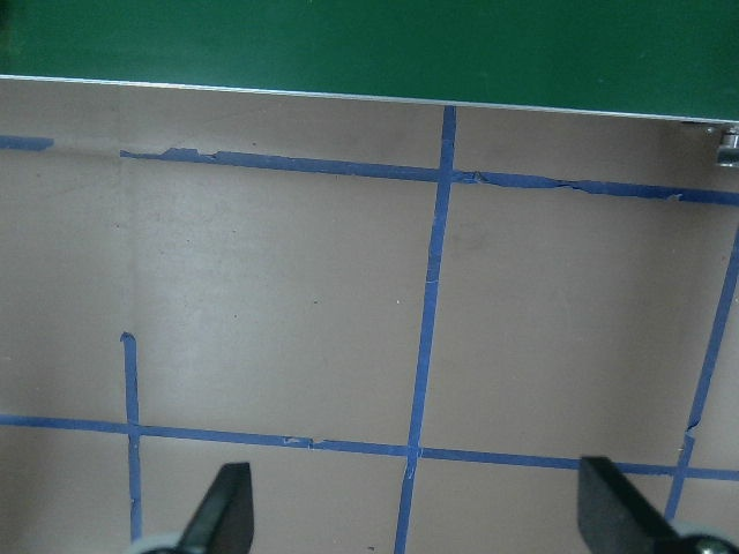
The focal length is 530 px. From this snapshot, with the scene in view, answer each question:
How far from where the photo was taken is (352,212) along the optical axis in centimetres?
42.0

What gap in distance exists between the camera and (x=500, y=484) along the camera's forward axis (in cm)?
47.5

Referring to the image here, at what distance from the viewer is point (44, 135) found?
410 millimetres

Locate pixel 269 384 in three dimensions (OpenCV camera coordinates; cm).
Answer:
(-9.1, 9.5, 45.6)

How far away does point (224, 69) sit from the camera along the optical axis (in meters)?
0.327

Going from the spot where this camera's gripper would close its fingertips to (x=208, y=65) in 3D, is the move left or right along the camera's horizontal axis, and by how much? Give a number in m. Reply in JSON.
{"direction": "left", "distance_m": 0.114}

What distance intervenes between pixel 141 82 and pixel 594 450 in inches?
17.87

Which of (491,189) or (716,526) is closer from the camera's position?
(491,189)

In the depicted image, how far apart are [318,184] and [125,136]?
0.498ft

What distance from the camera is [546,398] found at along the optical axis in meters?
0.455

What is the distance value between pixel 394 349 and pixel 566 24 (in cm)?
26.7

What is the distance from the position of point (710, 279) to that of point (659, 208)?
0.075 m

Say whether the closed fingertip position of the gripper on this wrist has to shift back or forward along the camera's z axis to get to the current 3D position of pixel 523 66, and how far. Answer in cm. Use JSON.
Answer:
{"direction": "forward", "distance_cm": 16.4}

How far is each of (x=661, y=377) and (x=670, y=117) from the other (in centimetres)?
22.9

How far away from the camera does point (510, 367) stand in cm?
44.9

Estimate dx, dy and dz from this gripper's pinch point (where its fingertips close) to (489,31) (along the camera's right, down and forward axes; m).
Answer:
(0.057, -0.205, 0.160)

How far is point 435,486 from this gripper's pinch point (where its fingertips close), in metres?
0.346

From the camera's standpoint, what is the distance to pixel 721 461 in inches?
18.38

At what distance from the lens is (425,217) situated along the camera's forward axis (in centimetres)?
42.0

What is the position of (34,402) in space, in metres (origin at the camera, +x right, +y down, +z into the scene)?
(-0.299, 0.113, 0.464)

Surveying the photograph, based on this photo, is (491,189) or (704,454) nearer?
(491,189)

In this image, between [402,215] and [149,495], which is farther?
[149,495]

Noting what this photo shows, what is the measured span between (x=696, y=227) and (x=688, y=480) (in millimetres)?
228

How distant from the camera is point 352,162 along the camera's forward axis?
41.0 centimetres

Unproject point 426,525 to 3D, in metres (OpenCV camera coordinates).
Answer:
(0.046, 0.231, 0.487)
